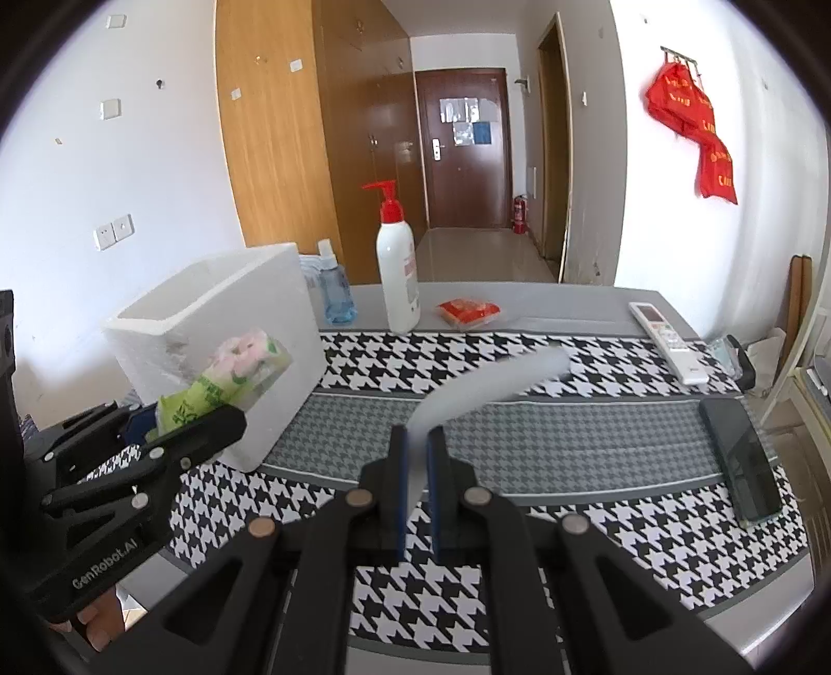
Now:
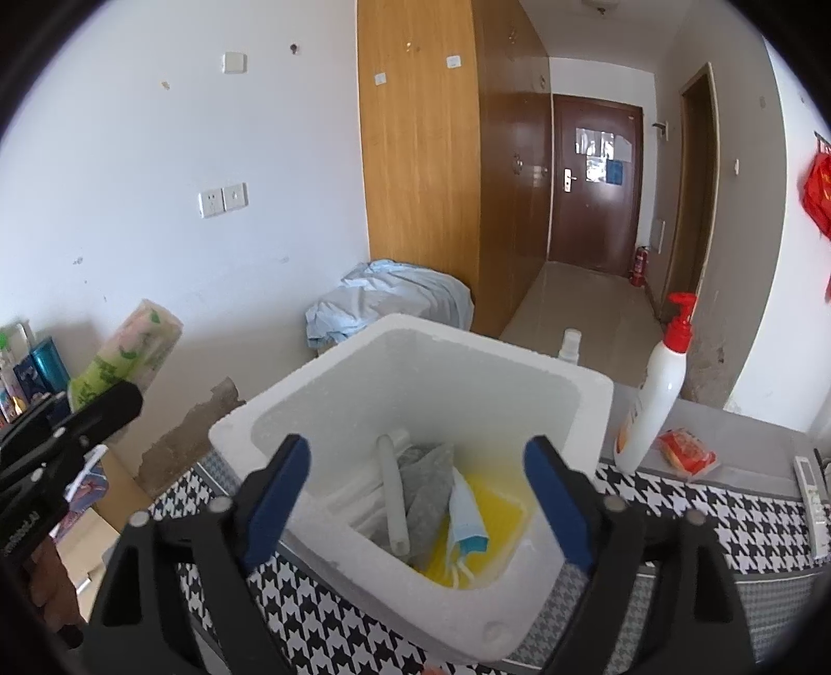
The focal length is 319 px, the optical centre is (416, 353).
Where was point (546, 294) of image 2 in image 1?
[428, 258]
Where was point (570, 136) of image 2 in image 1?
[434, 108]
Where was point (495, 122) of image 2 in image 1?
[340, 111]
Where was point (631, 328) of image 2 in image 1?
[516, 270]
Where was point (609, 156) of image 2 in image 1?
[475, 119]
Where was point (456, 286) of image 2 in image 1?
hidden
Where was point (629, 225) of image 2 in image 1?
[504, 178]
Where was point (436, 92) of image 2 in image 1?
[282, 97]
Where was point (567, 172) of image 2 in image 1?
[435, 142]
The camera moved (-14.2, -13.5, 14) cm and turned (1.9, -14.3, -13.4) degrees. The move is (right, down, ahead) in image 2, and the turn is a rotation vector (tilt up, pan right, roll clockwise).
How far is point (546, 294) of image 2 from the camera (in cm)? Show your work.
Same point in image 1: (428, 258)
Lens distortion: too large to triangulate
Depth ≈ 258.5 cm
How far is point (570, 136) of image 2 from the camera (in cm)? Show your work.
Same point in image 1: (434, 108)
Lens distortion: too large to triangulate
Depth ≈ 256.5 cm
